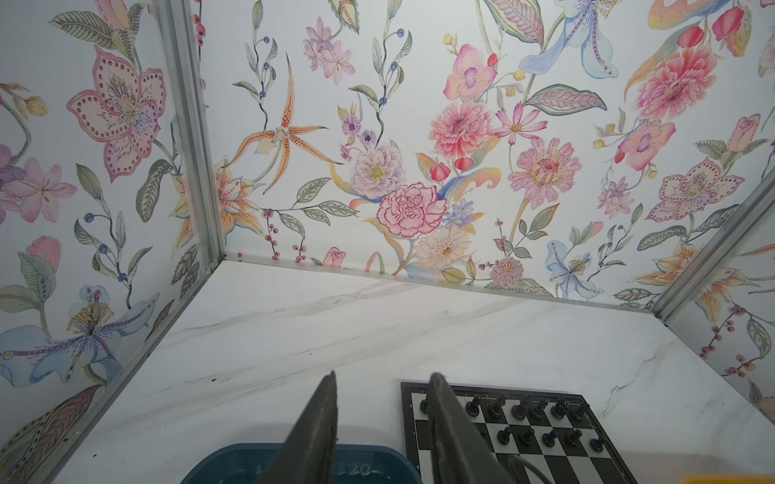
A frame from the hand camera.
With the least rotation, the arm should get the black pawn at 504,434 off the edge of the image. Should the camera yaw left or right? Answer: left
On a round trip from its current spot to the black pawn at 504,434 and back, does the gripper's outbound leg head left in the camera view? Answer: no
